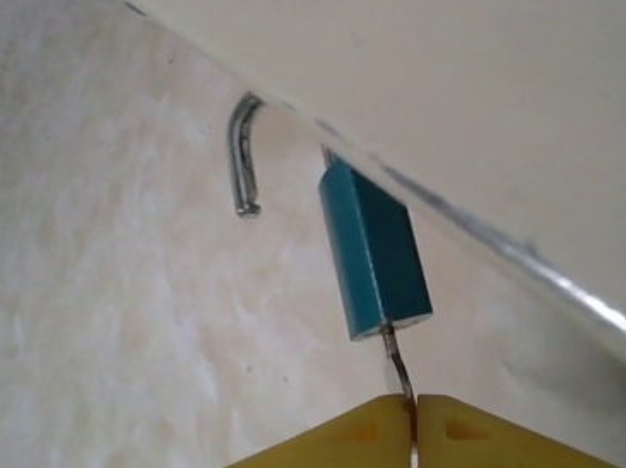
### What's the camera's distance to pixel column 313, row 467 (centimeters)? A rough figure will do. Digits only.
7

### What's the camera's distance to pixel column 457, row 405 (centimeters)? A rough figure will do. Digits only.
9

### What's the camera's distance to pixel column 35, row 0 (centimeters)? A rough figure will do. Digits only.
49

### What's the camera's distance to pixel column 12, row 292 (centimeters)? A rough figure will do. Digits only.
34

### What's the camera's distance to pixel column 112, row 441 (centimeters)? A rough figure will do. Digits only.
23

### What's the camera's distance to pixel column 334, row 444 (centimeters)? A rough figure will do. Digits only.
8

